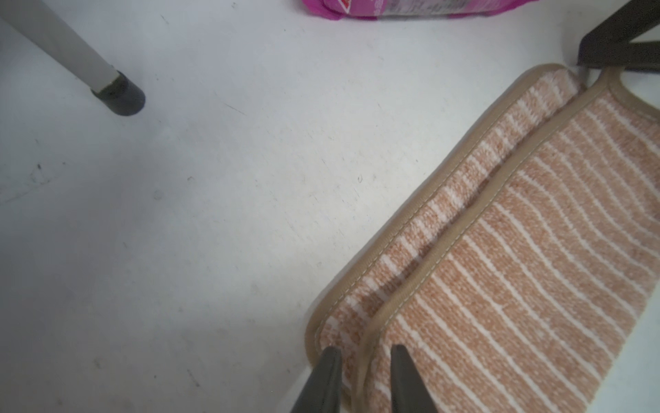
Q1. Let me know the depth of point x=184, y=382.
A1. approx. 0.102 metres

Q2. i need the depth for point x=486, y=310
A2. approx. 0.122 metres

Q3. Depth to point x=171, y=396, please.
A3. approx. 0.101 metres

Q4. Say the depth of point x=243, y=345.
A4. approx. 0.108 metres

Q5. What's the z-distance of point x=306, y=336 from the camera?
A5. approx. 0.112 metres

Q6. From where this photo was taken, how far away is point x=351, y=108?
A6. approx. 0.136 metres

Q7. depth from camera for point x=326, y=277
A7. approx. 0.118 metres

